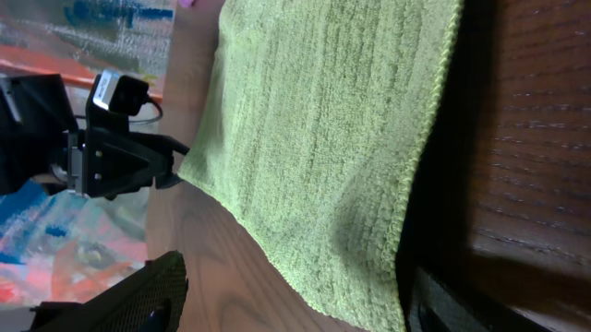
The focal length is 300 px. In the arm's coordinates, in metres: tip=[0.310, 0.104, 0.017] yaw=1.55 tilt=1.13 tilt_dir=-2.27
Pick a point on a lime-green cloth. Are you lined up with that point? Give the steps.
Lime-green cloth: pixel (331, 65)
Going straight down, the gripper lands at: (325, 270)
Gap right in the picture ≈ -0.018 m
Gap up in the picture ≈ 0.088 m
Picture right, in the arm's axes = (cos(yaw), sin(yaw)) = (cos(1.55), sin(1.55)) = (0.021, 1.000)
Picture up, in the arm's axes = (-sin(yaw), cos(yaw)) = (-1.000, 0.021)
Move = gap right * picture right + gap up * picture up = -0.018 * (0.021, 1.000) + 0.088 * (-1.000, 0.021) = (-0.088, -0.016) m
New position = tip + move = (0.310, 0.104) + (-0.088, -0.016) = (0.222, 0.088) m
Length of the move = sqrt((-0.088)^2 + (-0.016)^2) = 0.089 m
Lined up (within 0.02 m)? 0.089 >= 0.02, so no
